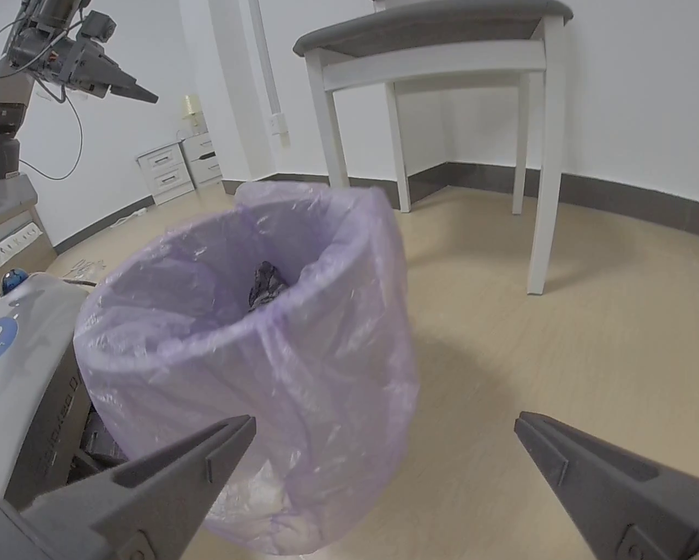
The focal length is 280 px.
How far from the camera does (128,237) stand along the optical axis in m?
1.444

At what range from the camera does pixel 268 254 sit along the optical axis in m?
0.298

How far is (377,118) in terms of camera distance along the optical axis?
29.48 inches

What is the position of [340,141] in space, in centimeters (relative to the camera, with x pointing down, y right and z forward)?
(-22.5, -1.8, 43.6)

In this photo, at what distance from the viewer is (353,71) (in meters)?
0.350

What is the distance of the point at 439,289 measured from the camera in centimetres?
49.2

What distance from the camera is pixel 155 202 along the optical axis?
2207 millimetres

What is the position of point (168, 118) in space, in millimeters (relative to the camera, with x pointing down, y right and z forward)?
(-1400, -1629, 2086)

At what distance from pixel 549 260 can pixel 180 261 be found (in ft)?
2.009

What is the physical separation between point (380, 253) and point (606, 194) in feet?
2.783

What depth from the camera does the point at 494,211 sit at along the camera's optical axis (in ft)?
2.376

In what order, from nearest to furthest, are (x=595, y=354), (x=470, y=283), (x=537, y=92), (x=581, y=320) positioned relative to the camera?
1. (x=595, y=354)
2. (x=581, y=320)
3. (x=470, y=283)
4. (x=537, y=92)

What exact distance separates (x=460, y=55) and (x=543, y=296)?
0.389m

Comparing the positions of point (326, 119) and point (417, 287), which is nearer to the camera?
point (326, 119)

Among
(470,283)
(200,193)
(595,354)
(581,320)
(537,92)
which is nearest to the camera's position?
(595,354)

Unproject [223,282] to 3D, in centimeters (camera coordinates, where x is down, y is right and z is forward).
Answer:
(0.2, -13.6, 29.5)

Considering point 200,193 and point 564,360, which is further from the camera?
point 200,193

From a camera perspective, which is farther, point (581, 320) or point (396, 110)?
point (396, 110)

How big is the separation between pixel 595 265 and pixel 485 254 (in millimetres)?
231

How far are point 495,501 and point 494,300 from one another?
310mm

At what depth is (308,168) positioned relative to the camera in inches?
45.23

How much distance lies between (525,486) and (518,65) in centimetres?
47.4

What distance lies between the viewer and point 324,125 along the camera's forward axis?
417 millimetres
